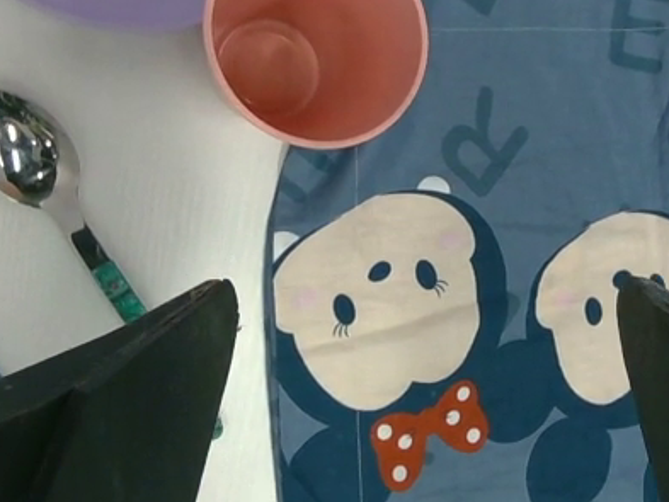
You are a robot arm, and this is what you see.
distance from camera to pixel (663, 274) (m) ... 0.457
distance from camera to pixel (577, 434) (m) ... 0.458
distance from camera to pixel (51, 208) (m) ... 0.353
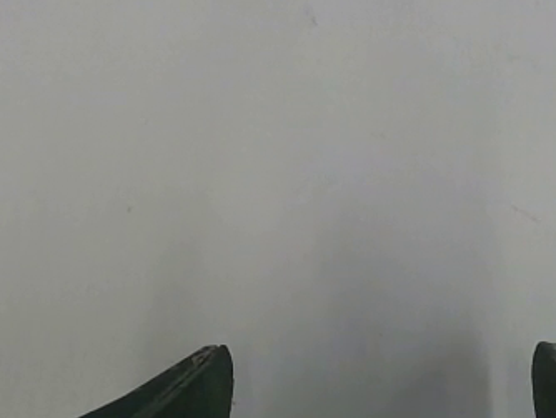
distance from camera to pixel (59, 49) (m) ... 0.236
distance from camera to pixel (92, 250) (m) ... 0.200
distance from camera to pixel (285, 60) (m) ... 0.219
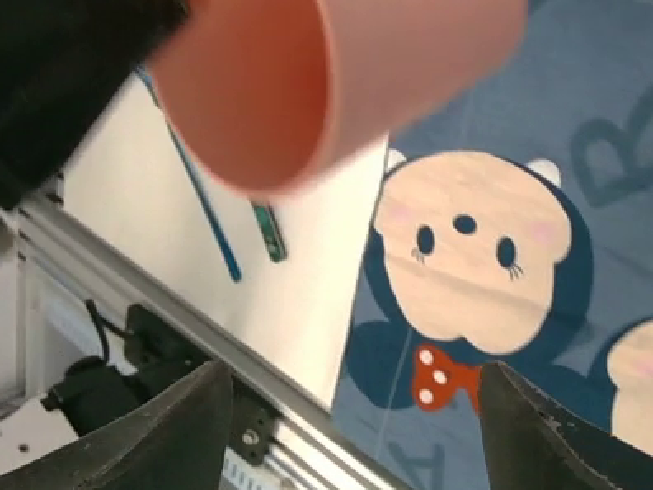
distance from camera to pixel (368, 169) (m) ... 0.437
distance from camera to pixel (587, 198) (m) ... 0.347
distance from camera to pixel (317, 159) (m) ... 0.178
